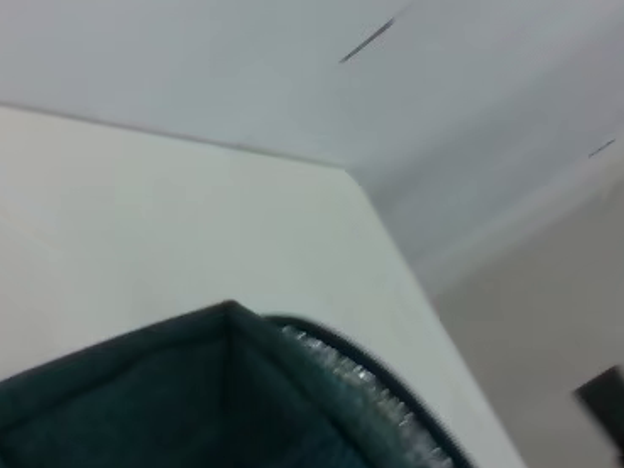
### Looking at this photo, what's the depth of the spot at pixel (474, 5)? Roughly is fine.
74 cm

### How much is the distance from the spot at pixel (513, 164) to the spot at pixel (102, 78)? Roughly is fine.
72 cm

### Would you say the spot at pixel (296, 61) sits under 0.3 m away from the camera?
nope

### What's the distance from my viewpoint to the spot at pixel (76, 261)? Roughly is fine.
52 cm

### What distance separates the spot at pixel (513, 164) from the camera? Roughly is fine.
120 cm

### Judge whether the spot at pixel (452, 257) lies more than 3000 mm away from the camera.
nope

